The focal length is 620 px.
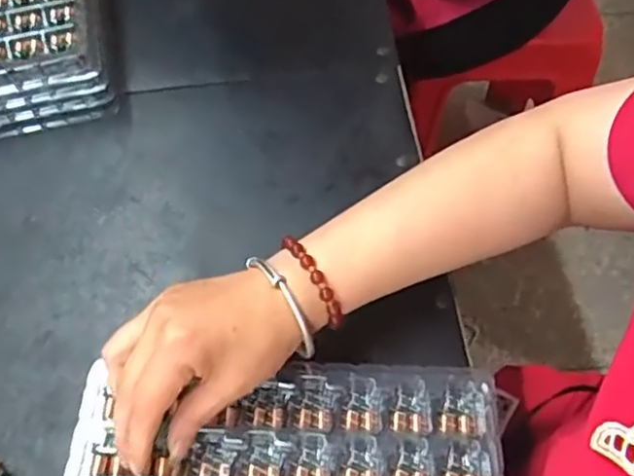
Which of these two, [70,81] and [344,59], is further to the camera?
[344,59]

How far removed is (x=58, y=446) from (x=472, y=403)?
25.2cm

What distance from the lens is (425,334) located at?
41.9cm

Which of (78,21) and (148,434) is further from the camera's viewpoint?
(78,21)

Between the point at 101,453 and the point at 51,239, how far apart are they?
0.17 m

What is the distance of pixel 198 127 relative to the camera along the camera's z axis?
502mm

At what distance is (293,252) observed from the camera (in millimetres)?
353

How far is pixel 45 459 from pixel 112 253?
142mm

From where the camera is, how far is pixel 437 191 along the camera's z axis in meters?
0.36

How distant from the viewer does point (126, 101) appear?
524 mm

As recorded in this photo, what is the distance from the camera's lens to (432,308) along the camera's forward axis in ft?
1.38

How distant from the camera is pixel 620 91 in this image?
0.34 metres

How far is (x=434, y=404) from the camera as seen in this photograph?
0.37 metres

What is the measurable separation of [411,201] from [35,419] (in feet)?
0.89

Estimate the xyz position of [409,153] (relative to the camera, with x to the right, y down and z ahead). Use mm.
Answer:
(72, -66, 478)

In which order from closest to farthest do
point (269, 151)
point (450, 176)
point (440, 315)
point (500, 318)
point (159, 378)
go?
point (159, 378) < point (450, 176) < point (440, 315) < point (269, 151) < point (500, 318)

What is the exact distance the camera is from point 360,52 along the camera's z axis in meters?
0.55

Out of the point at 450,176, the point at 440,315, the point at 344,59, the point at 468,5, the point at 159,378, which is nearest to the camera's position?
the point at 159,378

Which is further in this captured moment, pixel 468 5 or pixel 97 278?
pixel 468 5

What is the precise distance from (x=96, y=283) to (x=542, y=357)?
0.91 meters

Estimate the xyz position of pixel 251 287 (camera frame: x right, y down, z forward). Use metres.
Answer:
(-0.036, 0.026, 0.337)

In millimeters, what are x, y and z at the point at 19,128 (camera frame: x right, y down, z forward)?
(-249, -93, 510)

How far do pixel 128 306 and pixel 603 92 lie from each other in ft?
1.07
